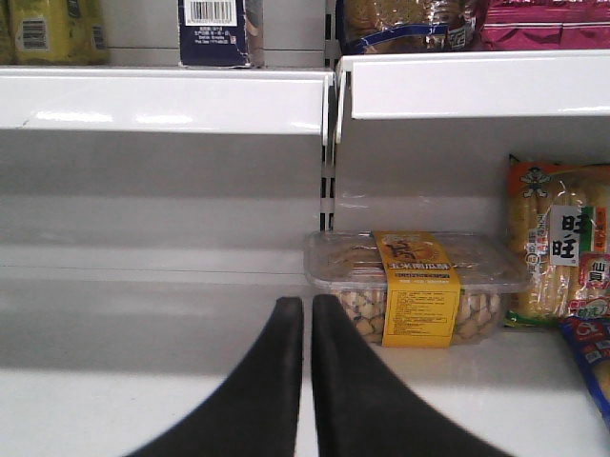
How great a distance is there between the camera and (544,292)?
54.5 cm

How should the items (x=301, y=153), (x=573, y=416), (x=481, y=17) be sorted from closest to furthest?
(x=481, y=17)
(x=573, y=416)
(x=301, y=153)

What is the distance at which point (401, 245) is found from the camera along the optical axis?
1.823 feet

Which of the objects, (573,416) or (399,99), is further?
(573,416)

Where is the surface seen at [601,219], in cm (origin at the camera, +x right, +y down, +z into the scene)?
(33.9, 0.5, 54.0)

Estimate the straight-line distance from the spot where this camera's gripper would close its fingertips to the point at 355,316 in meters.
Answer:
0.40

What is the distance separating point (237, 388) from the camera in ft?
0.25

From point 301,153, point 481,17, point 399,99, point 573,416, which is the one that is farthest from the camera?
point 301,153

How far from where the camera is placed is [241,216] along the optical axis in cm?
62.8

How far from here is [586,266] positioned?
54.1 centimetres

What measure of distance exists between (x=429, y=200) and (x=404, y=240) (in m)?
0.07

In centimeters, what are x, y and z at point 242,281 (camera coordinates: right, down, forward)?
(-8.7, 9.3, 66.0)

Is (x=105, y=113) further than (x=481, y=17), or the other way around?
(x=481, y=17)

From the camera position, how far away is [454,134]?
579 mm

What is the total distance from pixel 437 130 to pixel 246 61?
1.136 ft

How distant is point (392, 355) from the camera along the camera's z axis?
1.651ft

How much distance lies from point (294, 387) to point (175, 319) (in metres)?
0.53

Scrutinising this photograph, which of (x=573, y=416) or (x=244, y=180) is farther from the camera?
(x=244, y=180)

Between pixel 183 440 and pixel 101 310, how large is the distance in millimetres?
597

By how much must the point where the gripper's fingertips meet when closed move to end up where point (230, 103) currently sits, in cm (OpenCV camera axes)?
(-3.8, -8.8, 12.1)

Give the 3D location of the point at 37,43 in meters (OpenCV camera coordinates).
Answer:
(-0.254, -0.164, 0.450)

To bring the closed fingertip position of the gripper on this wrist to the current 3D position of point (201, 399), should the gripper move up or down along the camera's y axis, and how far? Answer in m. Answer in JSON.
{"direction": "down", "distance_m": 0.144}

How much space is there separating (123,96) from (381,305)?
0.34 metres

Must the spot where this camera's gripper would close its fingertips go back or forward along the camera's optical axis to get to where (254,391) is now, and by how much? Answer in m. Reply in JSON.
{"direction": "back", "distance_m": 0.046}

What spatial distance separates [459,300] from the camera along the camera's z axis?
1.575 feet

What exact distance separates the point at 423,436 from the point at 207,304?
1.888ft

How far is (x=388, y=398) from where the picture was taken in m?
0.07
